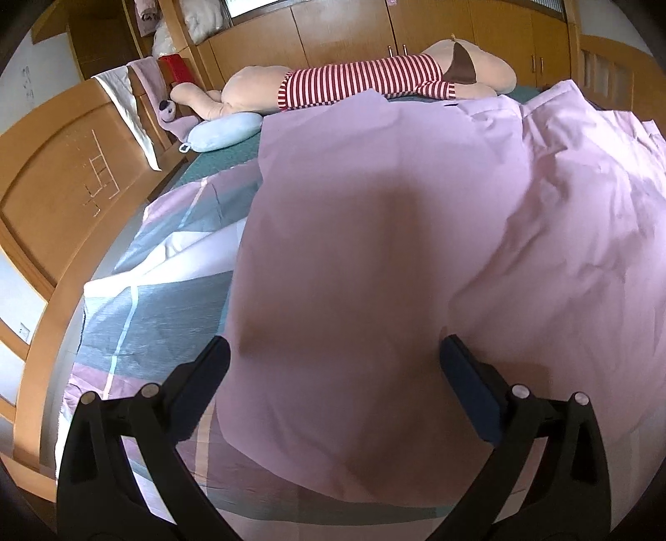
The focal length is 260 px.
[INFO] range to pixel column 353, row 455: 9 centimeters
[INFO] depth at the light blue pillow at column 224, row 131: 68 centimeters
[INFO] sensor-to-pixel column 536, row 241 distance: 13 centimeters
[INFO] depth reading for the red-striped shirt at column 362, row 79: 64 centimeters
[INFO] pixel column 524, row 289 z-depth: 11 centimeters
[INFO] the large pink cloth at column 374, row 249/pixel column 275, row 469 closer to camera: Pixel column 275, row 469
[INFO] pixel column 132, row 290 depth value: 32 centimeters
